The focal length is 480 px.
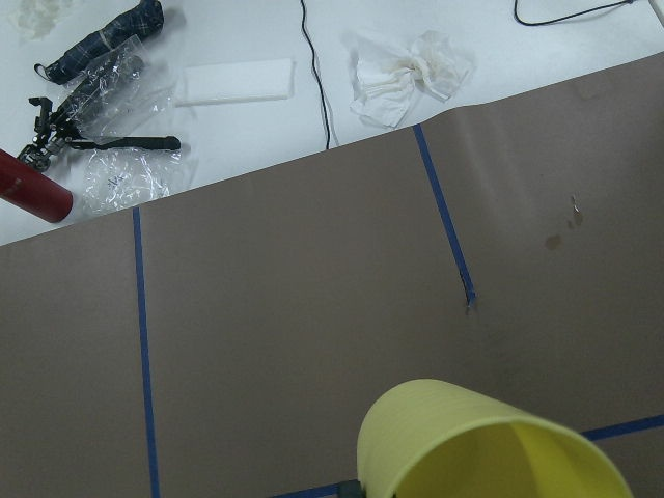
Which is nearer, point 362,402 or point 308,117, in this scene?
point 362,402

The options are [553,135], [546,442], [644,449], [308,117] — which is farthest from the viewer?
[308,117]

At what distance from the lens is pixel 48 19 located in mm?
963

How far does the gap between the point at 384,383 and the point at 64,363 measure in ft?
1.34

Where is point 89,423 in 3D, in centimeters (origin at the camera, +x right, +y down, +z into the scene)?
(-29.4, 20.8, 58.3)

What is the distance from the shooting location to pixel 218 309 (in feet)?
1.95

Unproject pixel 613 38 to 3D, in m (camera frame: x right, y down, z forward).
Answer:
(0.412, -0.312, 0.704)

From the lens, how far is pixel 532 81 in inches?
27.95

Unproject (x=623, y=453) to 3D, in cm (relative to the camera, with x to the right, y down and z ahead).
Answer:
(28.0, 19.5, 46.2)

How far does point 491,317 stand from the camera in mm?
526

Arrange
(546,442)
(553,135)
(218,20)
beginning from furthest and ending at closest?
1. (218,20)
2. (553,135)
3. (546,442)

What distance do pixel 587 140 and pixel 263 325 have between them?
44.1 centimetres

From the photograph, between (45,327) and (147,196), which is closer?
(45,327)

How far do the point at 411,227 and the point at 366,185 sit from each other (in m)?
0.08

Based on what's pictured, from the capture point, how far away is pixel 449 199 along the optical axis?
577 millimetres

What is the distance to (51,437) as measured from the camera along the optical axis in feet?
1.93

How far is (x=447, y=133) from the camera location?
0.60m

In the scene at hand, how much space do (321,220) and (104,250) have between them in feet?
0.99

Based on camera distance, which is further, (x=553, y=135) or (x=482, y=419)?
(x=553, y=135)

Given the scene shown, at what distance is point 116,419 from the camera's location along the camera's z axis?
57.7 cm

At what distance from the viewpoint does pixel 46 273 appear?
66.1 cm

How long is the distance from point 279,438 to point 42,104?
2.356ft

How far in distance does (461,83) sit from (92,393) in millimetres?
667
